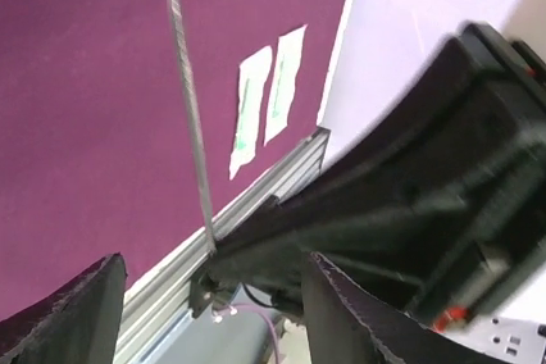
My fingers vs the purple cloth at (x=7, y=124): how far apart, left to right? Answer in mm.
Roughly 104mm to the left for the purple cloth at (x=7, y=124).
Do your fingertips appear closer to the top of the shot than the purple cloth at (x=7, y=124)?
No.
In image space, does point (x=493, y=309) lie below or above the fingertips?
Point (x=493, y=309) appears below the fingertips in the 2D image.
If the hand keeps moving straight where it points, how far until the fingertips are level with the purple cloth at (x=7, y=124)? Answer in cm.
9.8cm along the approach axis.
